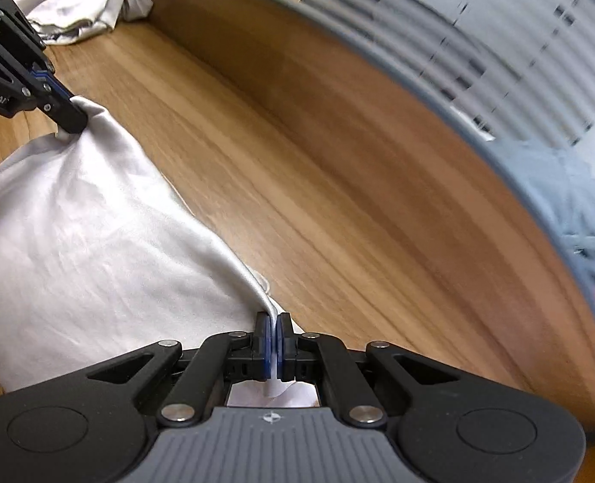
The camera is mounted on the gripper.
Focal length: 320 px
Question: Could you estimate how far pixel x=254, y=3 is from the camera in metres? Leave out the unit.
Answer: 0.291

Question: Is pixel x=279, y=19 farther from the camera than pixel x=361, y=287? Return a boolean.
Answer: true

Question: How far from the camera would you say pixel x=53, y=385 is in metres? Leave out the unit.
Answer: 0.052

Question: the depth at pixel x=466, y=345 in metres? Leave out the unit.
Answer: 0.259

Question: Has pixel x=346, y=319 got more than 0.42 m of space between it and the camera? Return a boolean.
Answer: false

